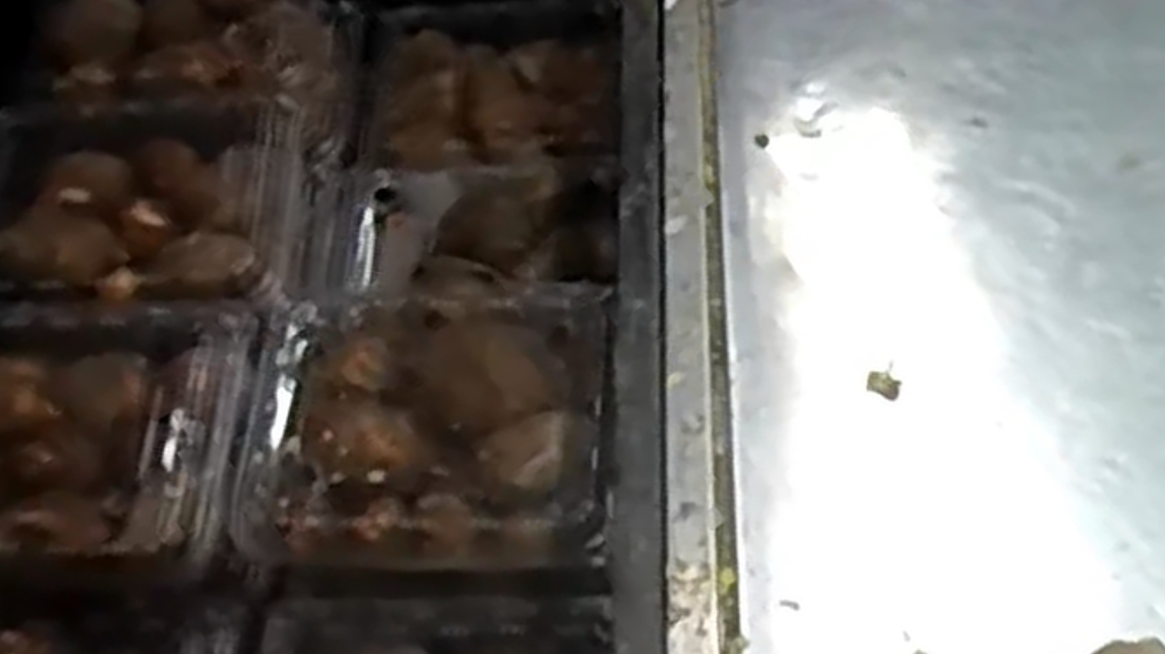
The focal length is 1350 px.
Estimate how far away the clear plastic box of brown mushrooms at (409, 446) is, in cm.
62.7
